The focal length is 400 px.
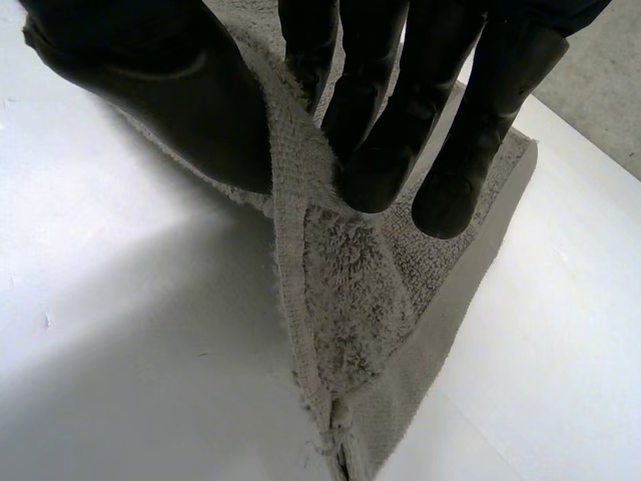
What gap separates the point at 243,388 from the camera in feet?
0.45

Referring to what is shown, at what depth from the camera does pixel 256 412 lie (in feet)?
0.44

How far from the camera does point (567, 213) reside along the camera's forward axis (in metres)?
0.34

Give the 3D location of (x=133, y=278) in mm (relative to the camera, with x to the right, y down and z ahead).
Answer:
(-66, 15, 143)

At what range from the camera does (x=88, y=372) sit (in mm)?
121

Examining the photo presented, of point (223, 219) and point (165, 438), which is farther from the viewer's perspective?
point (223, 219)

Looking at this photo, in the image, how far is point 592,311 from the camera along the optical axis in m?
0.26

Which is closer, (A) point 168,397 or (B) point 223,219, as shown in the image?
(A) point 168,397

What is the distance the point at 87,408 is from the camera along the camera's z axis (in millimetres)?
115

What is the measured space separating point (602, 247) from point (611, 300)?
0.214 ft

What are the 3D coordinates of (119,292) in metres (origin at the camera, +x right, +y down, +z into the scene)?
(-0.069, 0.019, 0.138)

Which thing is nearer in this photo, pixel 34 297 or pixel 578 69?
pixel 34 297

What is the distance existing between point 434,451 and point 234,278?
10.4 centimetres

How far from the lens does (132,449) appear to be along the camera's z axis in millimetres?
114

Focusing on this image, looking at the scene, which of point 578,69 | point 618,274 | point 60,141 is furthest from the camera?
point 578,69

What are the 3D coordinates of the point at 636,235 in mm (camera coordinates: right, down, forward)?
(312, -1, 381)

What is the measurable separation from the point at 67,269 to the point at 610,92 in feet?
2.10

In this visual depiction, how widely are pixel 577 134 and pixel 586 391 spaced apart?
1.482 feet

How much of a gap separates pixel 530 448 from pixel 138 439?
162mm

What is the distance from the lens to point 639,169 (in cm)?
52.7

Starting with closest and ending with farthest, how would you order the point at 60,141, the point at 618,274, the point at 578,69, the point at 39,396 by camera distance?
the point at 39,396, the point at 60,141, the point at 618,274, the point at 578,69

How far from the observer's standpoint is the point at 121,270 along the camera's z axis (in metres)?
0.14

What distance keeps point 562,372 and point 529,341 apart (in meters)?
0.02
